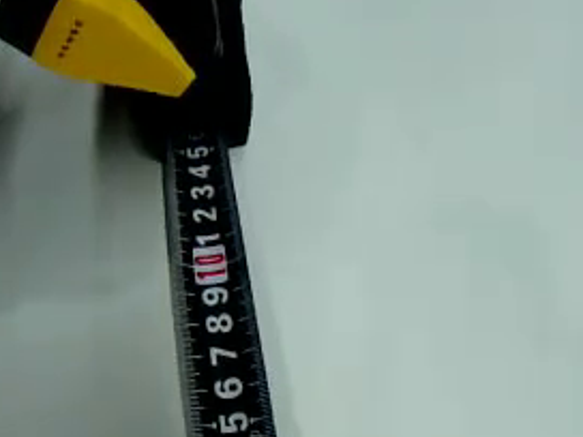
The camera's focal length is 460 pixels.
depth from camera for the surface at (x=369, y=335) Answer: 143 mm.
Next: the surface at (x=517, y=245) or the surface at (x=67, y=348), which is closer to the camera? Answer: The surface at (x=67, y=348).
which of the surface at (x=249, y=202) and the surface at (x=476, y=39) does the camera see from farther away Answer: The surface at (x=476, y=39).
